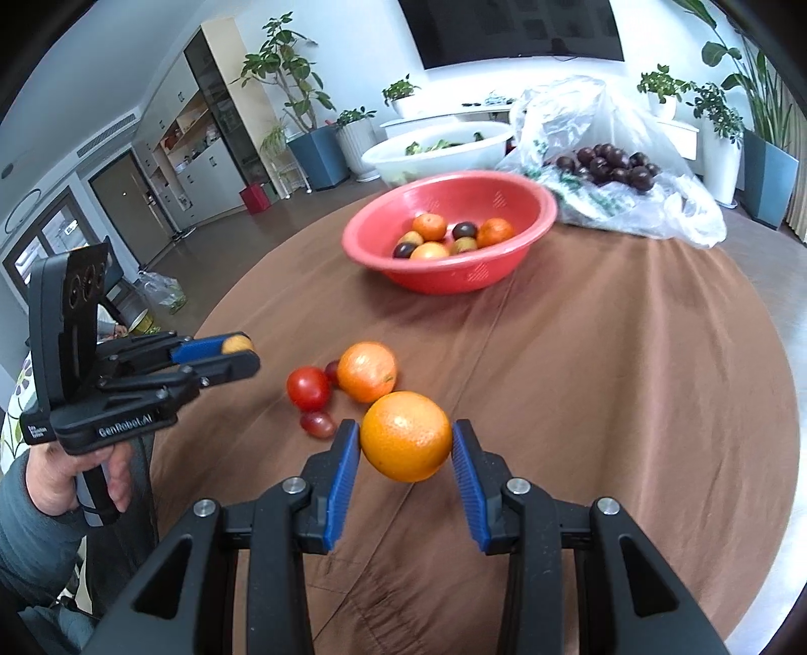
Input: Does the width of the orange fruit at column 404, row 435 exceed 1 cm? Yes or no?
Output: yes
Input: How far back from the lens is the red bowl at column 474, row 196?
Output: 30.8 cm
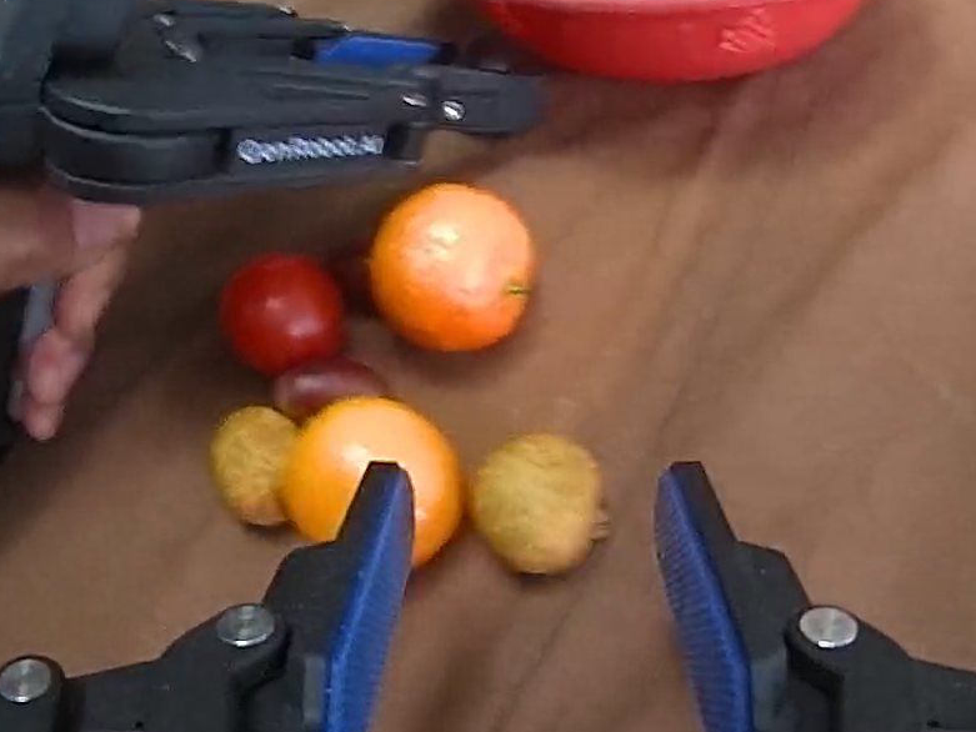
Input: Does the width of the tangerine at column 453, row 259 exceed 7 cm? Yes or no?
Output: no
Input: How far back from the lens is the small yellow fruit at column 536, row 495?
Output: 14.1 cm
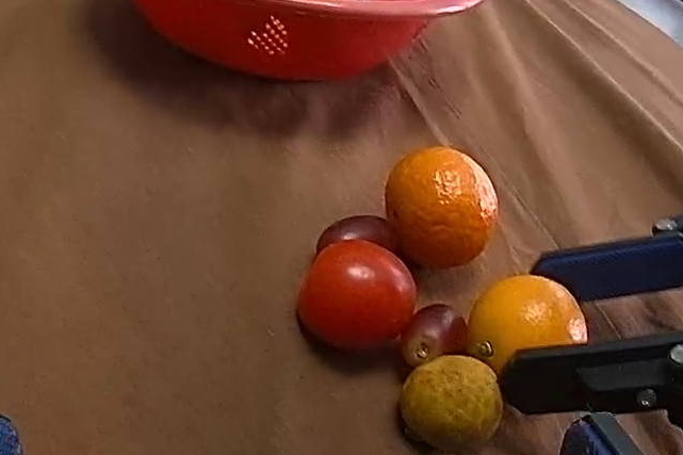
Input: Does the width of the smooth orange at column 442, row 199 exceed 2 cm? Yes or no?
Output: yes
Input: How far back from the lens is the small oval red tomato at column 359, row 291?
Output: 17.4 cm
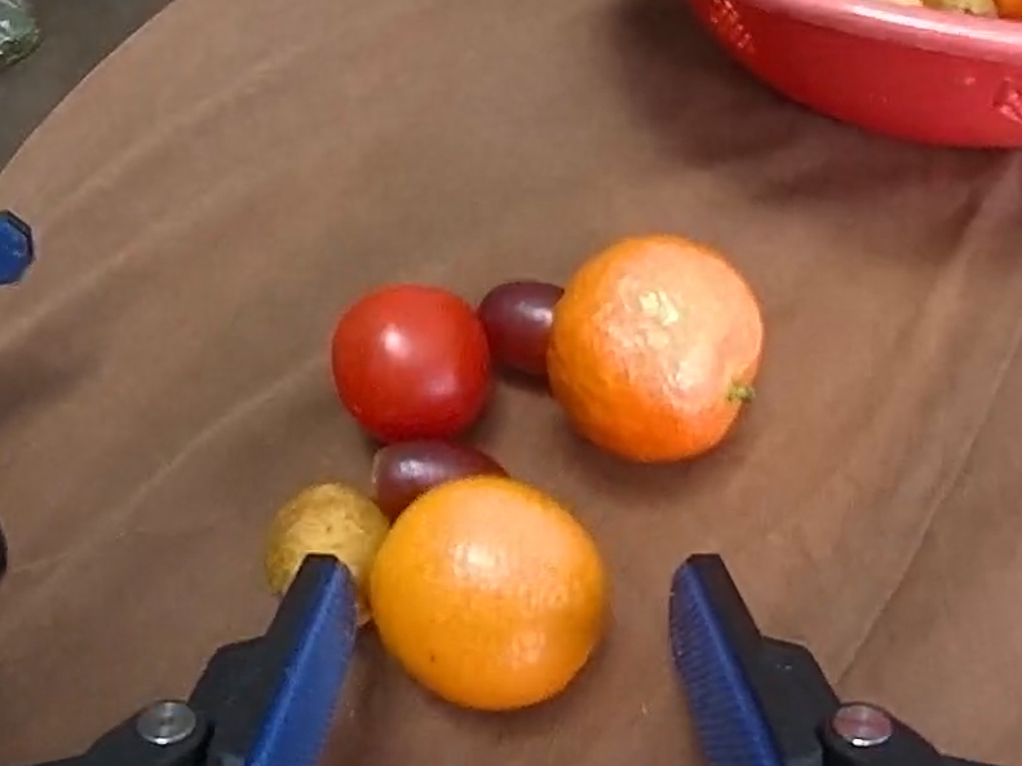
Input: How far back from the lens is the yellow-green fruit at column 335, row 522?
Output: 13.2 cm
